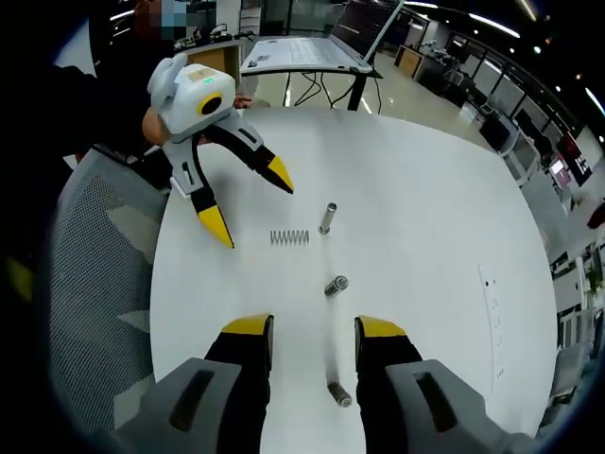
When the loose spring at x=290, y=237 and the spot at pixel x=202, y=157 are compared by camera distance, the farther is the spot at pixel x=202, y=157.
From the lens, the spot at pixel x=179, y=178 is about 16 centimeters away.
From the viewpoint of this photo, the spot at pixel x=304, y=244 is 28 centimeters away.
The real-world distance between the spot at pixel x=190, y=115 and the loose spring at x=290, y=237 is approximately 20 centimeters.
Looking through the camera, the spot at pixel x=239, y=222 is about 28 centimeters away.
Measured from the camera, the spot at pixel x=231, y=160 is 33 centimeters away.
